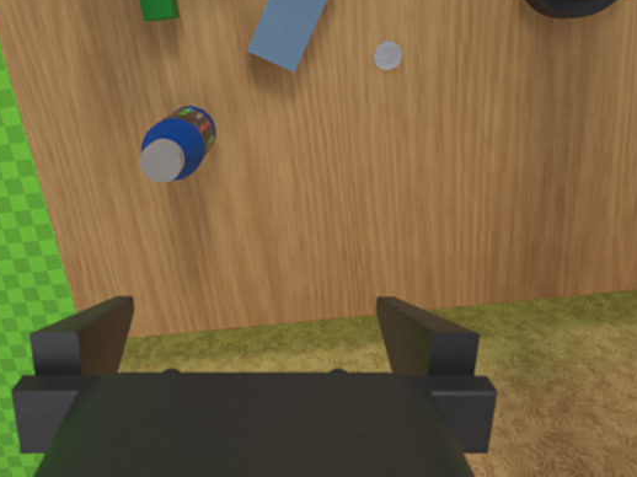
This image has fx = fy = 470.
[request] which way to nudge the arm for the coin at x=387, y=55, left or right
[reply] right
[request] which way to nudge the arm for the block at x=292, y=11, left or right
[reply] right
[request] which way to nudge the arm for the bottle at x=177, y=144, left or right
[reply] left
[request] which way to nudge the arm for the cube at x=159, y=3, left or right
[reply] left
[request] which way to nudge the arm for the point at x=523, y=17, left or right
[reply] right
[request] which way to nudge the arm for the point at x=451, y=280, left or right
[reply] right
